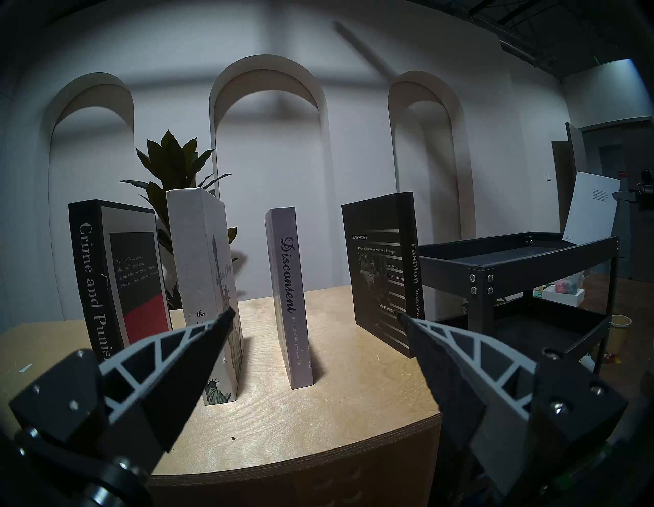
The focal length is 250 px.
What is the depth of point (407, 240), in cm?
34.7
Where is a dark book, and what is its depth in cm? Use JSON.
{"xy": [380, 224], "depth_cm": 38.4}
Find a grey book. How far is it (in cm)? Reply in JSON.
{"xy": [280, 219], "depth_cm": 29.8}
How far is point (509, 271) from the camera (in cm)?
37.6
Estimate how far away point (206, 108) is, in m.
1.477
